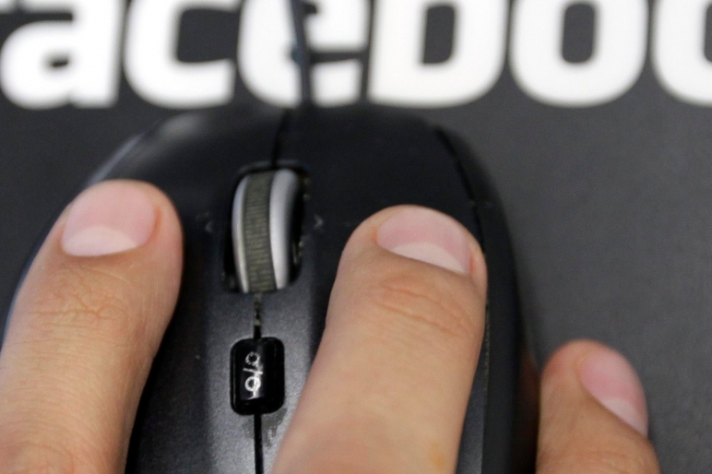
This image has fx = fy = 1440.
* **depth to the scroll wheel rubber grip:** 24.3 cm.
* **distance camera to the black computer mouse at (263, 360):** 23.2 cm.
